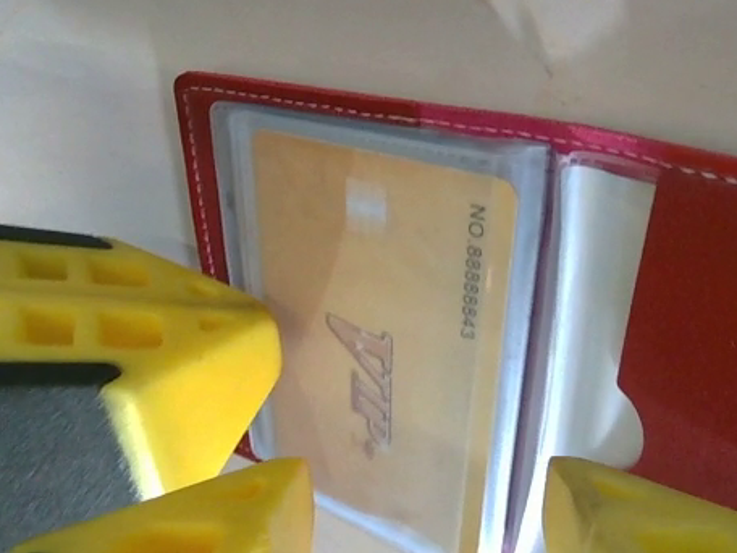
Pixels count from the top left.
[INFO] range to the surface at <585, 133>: 9.6 cm
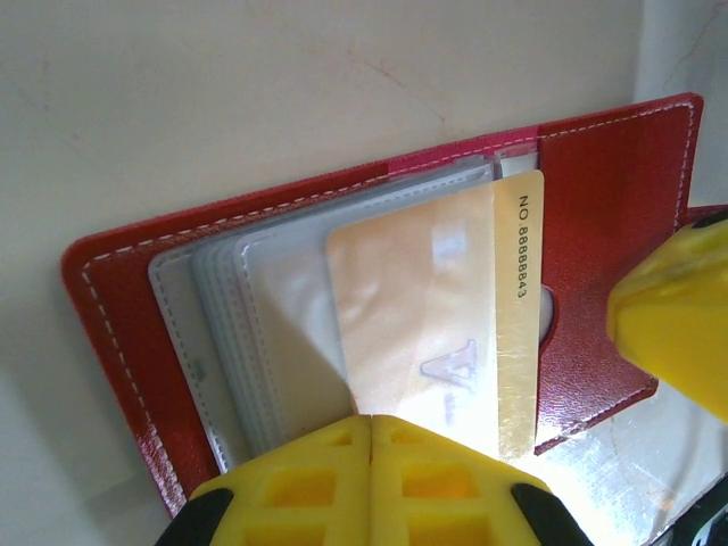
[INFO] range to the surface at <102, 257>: 6.9 cm
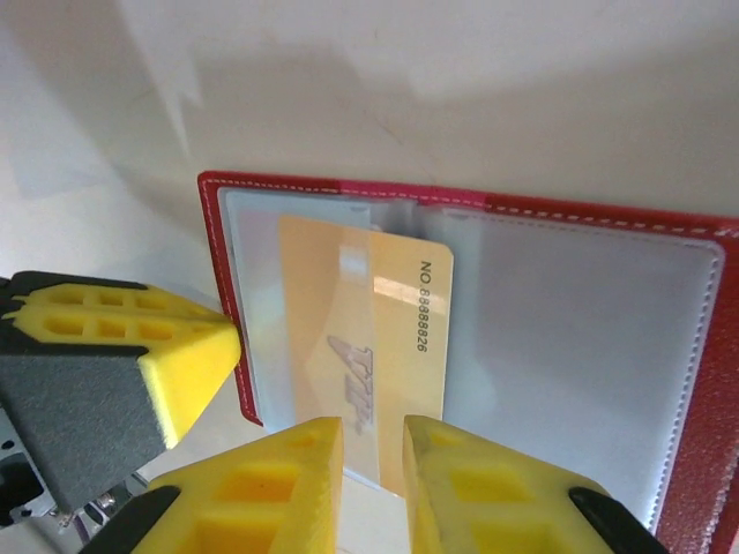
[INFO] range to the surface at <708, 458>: 8.9 cm
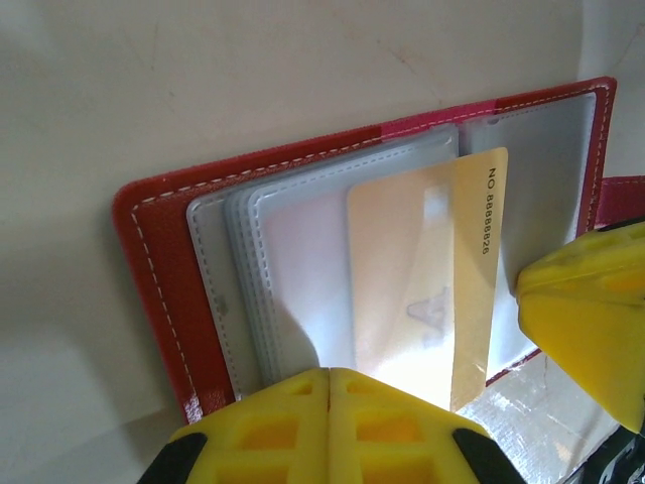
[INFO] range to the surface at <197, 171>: 7.1 cm
